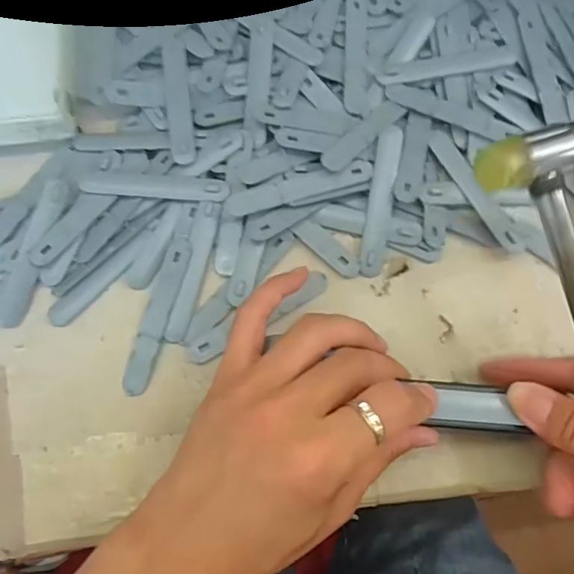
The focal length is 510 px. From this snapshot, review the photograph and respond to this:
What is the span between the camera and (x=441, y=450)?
0.29 m

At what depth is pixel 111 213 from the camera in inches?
13.01

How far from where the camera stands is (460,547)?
455mm

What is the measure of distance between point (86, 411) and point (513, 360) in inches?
9.70

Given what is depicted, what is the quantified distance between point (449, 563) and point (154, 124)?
0.43 meters

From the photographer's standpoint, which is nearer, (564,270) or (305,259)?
(564,270)

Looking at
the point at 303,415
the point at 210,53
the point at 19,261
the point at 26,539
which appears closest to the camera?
the point at 303,415

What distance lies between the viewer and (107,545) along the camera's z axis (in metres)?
0.23

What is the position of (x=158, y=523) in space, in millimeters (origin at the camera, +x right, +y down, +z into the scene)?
(-56, 104, 225)

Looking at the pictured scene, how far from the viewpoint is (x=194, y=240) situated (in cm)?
32.3

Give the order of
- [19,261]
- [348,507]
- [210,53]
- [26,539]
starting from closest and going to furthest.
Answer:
[348,507]
[26,539]
[19,261]
[210,53]

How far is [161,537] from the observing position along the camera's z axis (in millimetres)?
221

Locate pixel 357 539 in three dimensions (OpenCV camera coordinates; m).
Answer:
(0.070, 0.249, 0.504)

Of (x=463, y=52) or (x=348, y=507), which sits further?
(x=463, y=52)

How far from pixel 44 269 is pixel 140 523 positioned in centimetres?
16.6

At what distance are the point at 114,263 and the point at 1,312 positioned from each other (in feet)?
0.24

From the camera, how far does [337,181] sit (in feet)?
1.07

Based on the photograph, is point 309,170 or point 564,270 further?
point 309,170

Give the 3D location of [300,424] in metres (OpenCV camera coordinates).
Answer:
(0.006, 0.056, 0.207)

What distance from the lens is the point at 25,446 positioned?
0.955 ft

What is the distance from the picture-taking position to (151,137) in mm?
340

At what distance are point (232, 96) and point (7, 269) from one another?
18.0cm

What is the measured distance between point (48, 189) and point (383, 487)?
270mm
